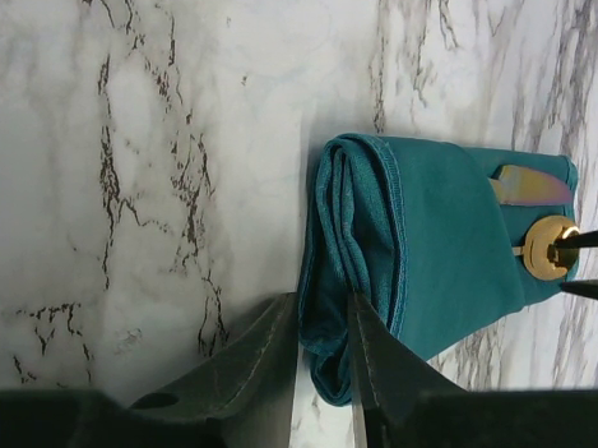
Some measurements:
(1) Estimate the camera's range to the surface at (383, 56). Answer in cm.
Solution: 17
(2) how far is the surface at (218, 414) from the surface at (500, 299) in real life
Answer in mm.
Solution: 196
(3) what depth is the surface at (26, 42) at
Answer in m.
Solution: 0.09
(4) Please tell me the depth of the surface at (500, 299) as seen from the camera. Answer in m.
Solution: 0.23
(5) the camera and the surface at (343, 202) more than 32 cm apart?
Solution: no
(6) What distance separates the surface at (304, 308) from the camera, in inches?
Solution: 6
